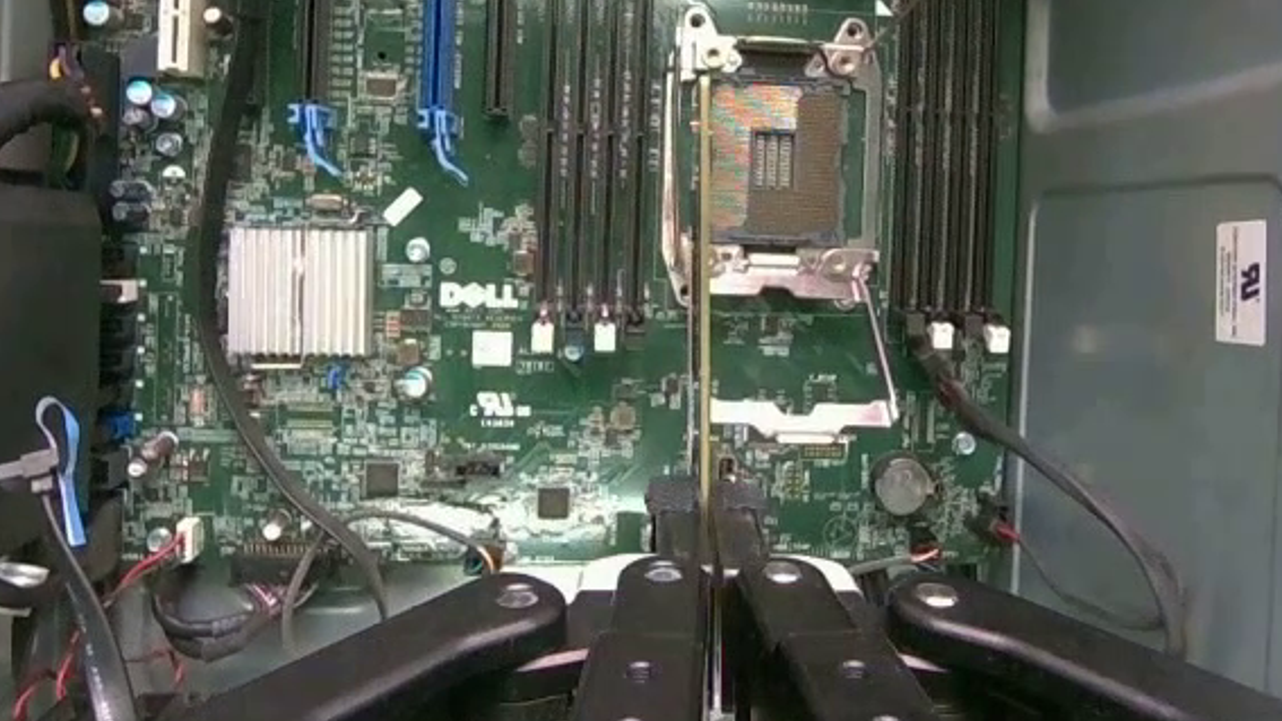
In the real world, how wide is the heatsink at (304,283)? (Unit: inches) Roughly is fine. 2 in
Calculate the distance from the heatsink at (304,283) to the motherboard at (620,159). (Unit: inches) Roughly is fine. 4 in
